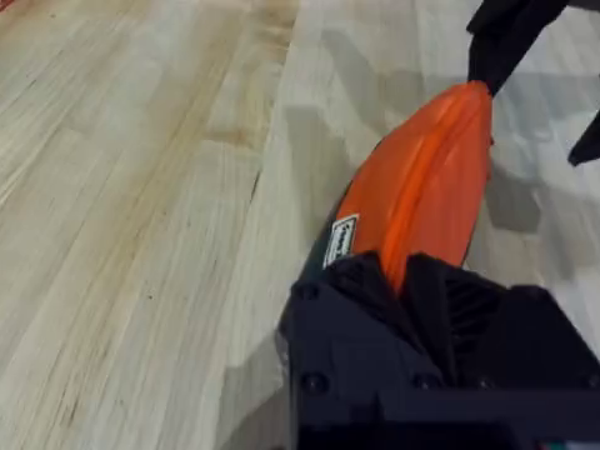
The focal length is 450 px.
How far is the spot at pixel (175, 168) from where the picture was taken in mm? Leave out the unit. 305
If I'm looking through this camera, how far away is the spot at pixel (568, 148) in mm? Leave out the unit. 456
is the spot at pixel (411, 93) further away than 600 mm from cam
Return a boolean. False
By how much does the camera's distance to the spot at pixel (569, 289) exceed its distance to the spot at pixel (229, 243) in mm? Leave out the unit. 58
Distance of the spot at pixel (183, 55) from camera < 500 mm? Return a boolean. True
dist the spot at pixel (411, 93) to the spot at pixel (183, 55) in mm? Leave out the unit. 214
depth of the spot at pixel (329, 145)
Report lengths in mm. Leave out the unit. 362
